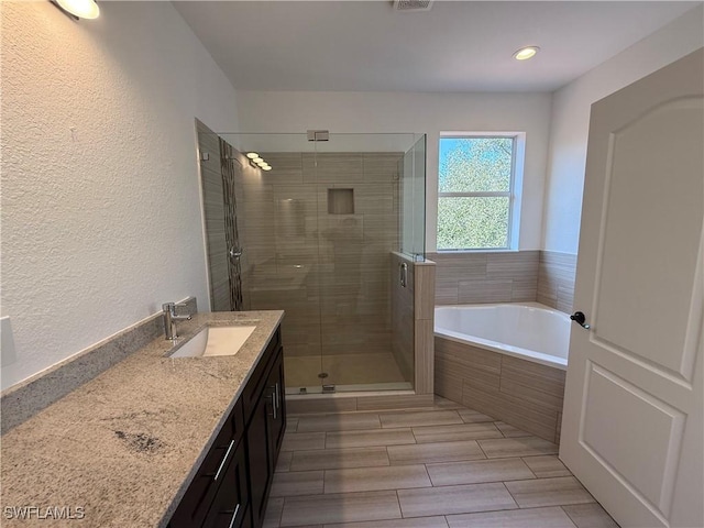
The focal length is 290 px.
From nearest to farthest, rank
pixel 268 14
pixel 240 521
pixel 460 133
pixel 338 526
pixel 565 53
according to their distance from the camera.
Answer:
pixel 240 521 → pixel 338 526 → pixel 268 14 → pixel 565 53 → pixel 460 133

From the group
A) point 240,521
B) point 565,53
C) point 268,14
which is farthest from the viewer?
point 565,53

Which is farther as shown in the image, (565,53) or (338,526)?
(565,53)

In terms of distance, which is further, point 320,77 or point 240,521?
point 320,77

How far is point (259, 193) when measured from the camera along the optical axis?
281 cm

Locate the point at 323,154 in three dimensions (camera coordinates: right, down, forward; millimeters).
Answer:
(-265, -1032, 2719)

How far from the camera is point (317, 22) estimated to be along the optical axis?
1.77m

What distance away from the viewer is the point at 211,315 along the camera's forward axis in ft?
5.77

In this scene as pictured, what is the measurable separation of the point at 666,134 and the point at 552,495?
177cm

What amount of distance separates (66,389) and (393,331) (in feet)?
7.54

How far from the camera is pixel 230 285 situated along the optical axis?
2518 mm

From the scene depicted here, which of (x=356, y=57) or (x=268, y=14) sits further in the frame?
(x=356, y=57)

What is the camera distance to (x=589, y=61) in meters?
2.25

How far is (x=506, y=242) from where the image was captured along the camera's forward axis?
10.4ft

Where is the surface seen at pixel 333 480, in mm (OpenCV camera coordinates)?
(-102, 1217, 1623)

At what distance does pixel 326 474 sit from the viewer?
5.44 feet

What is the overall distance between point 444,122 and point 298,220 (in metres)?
1.76

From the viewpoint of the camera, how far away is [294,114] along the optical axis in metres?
2.82

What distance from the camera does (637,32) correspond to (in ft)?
6.23

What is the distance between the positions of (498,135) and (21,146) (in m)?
3.43

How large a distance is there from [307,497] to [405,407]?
98 centimetres

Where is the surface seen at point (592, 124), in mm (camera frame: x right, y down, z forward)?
(1234, -714, 1479)

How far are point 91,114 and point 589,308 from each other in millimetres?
2350
